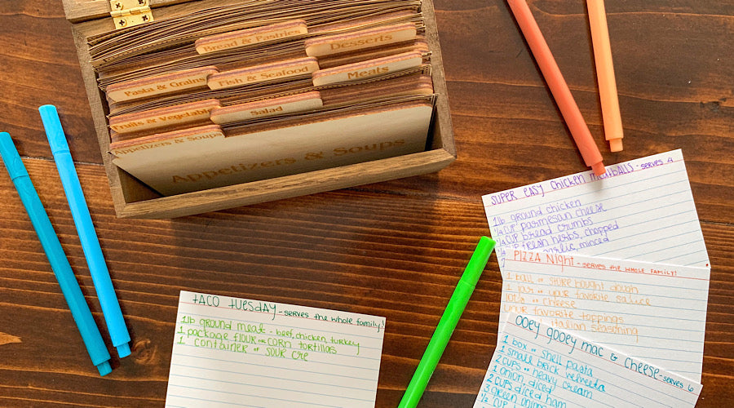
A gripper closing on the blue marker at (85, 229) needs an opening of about 1.0 cm.
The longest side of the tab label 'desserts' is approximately 5.1 cm.
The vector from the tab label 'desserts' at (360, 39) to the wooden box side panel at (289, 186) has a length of 8.9 cm.
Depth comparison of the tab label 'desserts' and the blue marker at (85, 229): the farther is the blue marker.
